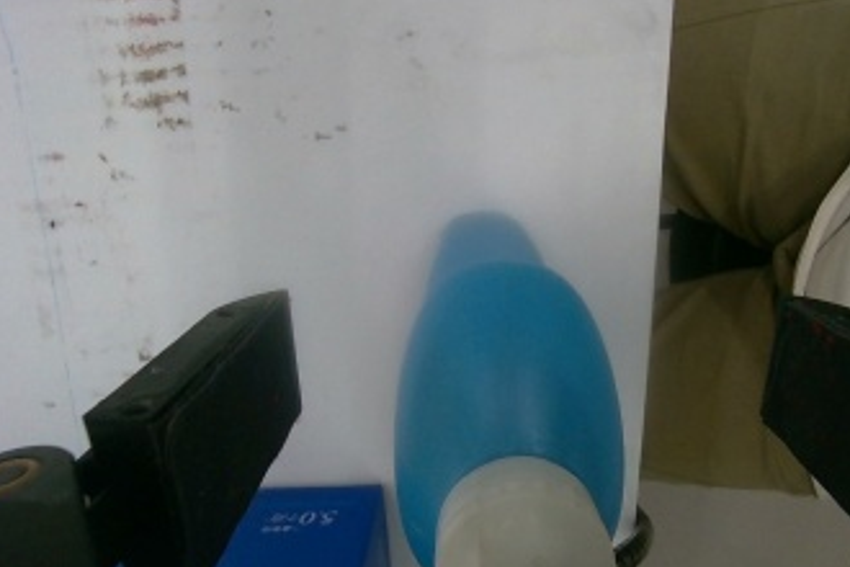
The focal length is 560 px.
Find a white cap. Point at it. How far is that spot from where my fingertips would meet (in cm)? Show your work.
Where the fingertips would meet: pixel (521, 319), depth ≈ 11.4 cm
White cap: pixel (521, 532), depth ≈ 9.5 cm
Ahead = object depth − fingertip depth = 9.5 − 11.4 = -1.9 cm
Right of the fingertips ≈ -0.2 cm
Down from the fingertips ≈ 3.5 cm
Straight-line distance = √(ahead² + right² + down²) = √((-1.9)² + (-0.2)² + 3.5²) = 4.0 cm
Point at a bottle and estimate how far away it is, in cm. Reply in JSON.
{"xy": [508, 416], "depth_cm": 11.3}
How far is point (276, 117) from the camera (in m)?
0.259
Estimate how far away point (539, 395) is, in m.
0.115
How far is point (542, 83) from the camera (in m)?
0.260
